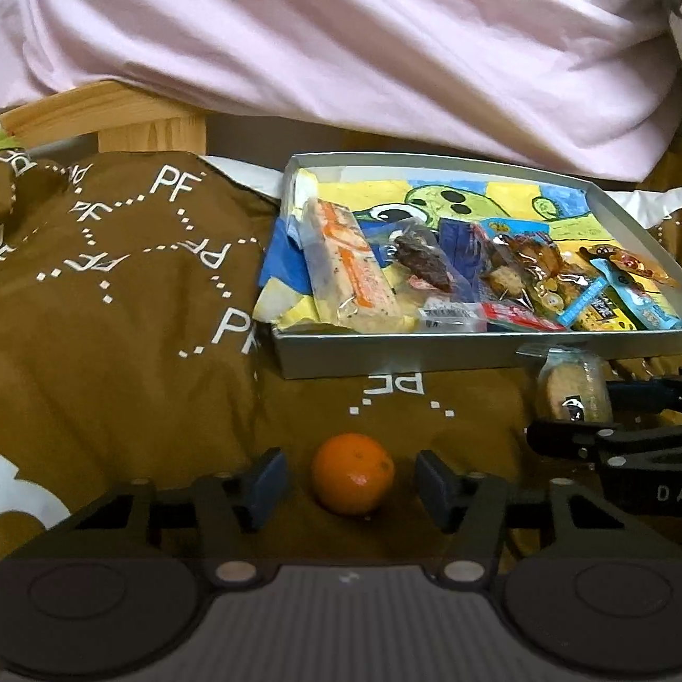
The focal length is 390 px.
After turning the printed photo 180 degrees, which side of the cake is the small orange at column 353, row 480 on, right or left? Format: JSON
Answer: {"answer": "right"}
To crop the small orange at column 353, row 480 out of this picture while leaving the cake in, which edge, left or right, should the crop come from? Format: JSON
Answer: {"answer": "left"}
